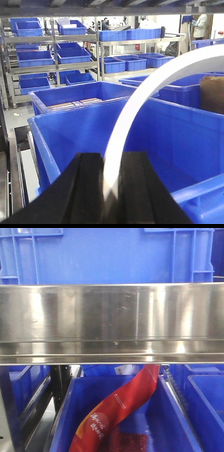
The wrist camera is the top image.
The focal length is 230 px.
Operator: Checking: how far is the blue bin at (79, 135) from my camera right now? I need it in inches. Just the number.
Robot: 23.8
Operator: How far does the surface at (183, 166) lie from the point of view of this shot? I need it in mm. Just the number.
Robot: 542
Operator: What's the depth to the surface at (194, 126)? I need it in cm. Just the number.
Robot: 48.6
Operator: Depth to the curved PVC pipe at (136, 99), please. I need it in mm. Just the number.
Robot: 112
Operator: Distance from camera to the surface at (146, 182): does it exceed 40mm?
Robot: Yep
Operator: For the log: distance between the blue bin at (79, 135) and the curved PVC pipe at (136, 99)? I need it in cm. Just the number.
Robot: 50.7
